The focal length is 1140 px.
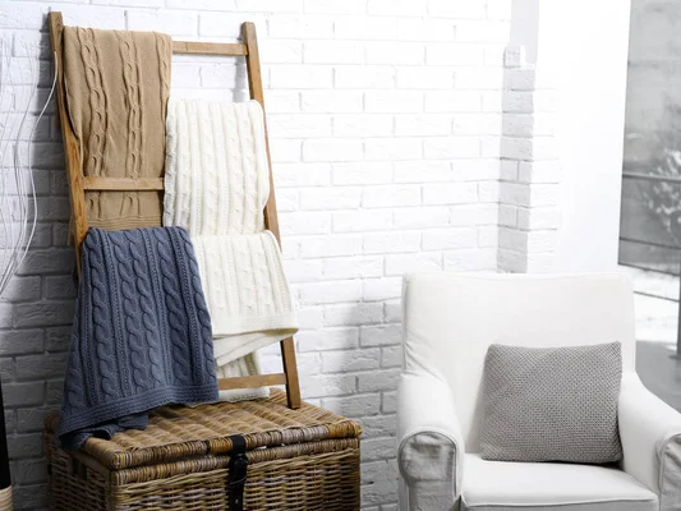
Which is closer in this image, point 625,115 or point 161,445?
point 161,445

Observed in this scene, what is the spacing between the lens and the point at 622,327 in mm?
3293

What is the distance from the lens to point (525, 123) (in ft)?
11.9

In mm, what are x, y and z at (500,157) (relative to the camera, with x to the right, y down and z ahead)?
(527, -323, 3757)

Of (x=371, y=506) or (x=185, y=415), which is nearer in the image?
(x=185, y=415)

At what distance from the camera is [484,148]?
373cm

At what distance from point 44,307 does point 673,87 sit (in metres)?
2.01

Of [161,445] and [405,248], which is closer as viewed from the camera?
[161,445]

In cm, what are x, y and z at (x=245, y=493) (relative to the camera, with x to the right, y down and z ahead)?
(-24, 60, 288)

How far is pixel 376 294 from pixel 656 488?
3.70 feet

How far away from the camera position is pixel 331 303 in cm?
354

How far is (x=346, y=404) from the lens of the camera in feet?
11.8

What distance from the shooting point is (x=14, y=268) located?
3.00m

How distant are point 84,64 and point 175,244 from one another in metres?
0.53

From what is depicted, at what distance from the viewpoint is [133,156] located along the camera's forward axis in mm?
3059

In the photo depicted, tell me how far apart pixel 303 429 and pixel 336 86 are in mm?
1096

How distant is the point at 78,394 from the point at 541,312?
1.33 metres

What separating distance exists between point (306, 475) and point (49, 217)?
99cm

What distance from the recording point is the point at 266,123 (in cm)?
332

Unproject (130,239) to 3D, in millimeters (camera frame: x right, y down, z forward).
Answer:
(-550, -42, 2977)

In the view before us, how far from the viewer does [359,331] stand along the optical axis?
3.60 m
